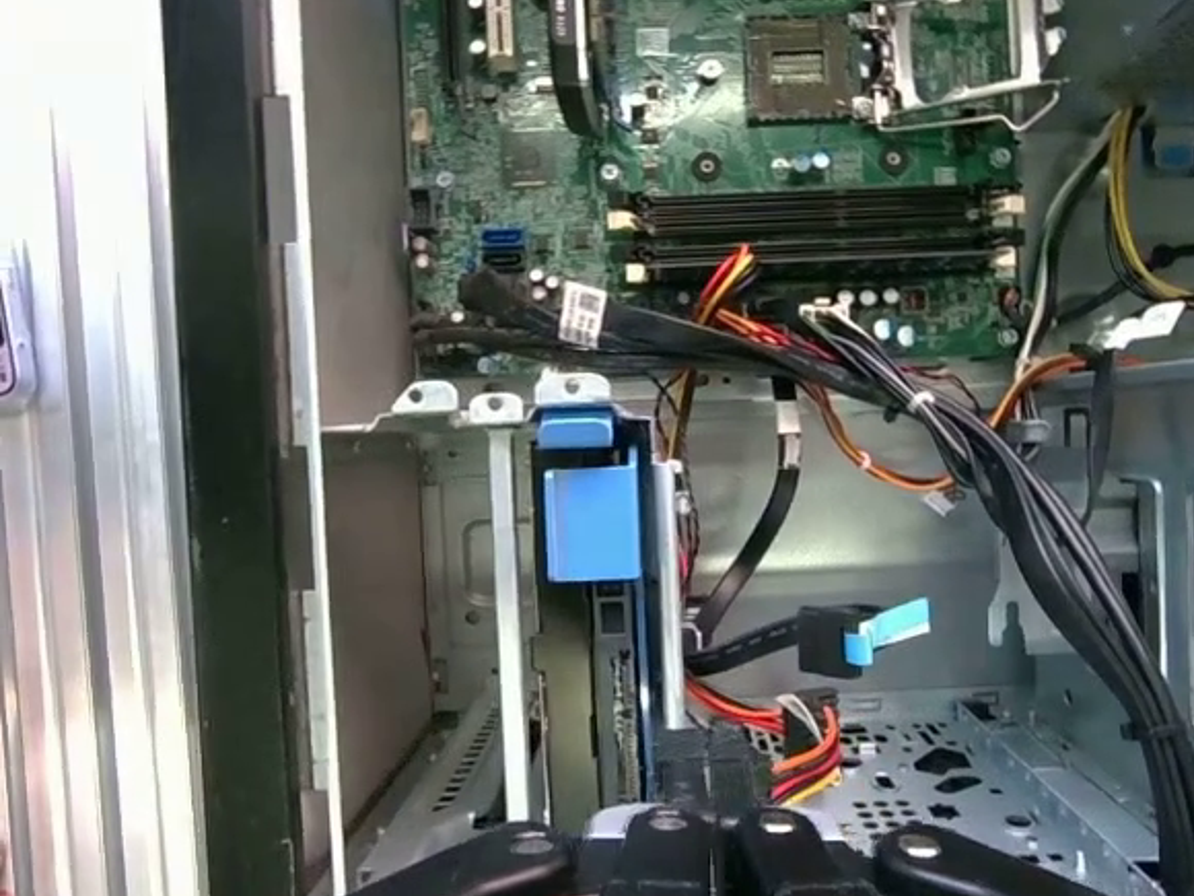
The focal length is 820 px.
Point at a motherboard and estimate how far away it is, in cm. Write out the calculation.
Pixel: (633, 112)
Edge pixels: (408, 152), (1015, 152)
Apparent size = 1015 − 408 = 607 px
Physical size ≈ 24.3 cm
Distance = focal length × physical size ÷ apparent size = 820 × 24.3 ÷ 607 = 32.8 cm
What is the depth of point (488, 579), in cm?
34.3
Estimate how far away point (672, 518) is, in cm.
20.1
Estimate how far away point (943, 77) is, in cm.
32.3
